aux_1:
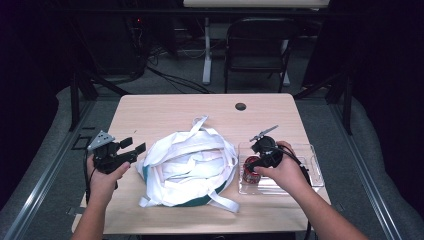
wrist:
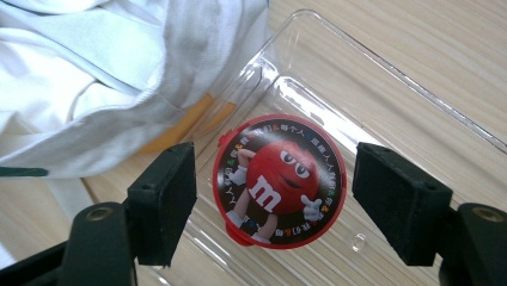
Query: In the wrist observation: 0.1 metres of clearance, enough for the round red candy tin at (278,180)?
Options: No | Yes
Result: Yes
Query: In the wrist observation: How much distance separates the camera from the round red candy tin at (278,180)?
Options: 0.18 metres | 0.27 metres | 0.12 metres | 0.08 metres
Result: 0.12 metres
